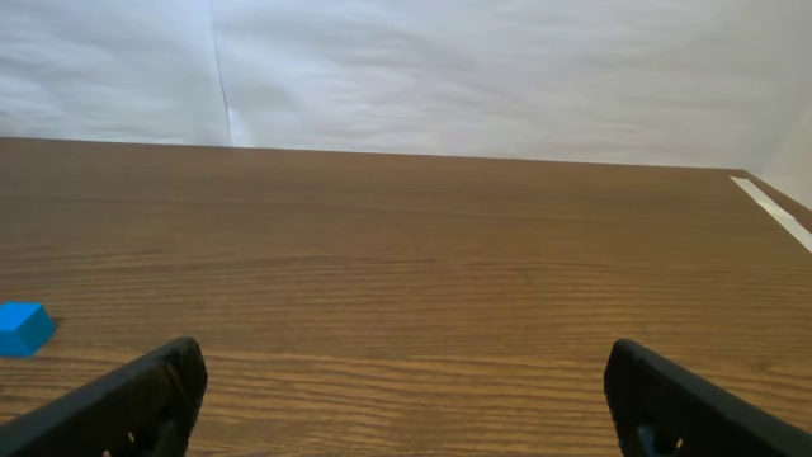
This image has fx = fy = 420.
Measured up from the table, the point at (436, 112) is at 6.8 centimetres.
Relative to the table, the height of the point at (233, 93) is 8.0 centimetres.
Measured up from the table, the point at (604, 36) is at 18.2 centimetres.
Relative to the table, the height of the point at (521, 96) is 9.7 centimetres.
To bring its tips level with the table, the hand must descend 17.3 centimetres.
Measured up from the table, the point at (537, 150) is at 1.7 centimetres.
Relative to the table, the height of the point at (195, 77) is 9.9 centimetres.
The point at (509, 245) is 0.0 centimetres above the table.
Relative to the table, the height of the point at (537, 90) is 10.8 centimetres.
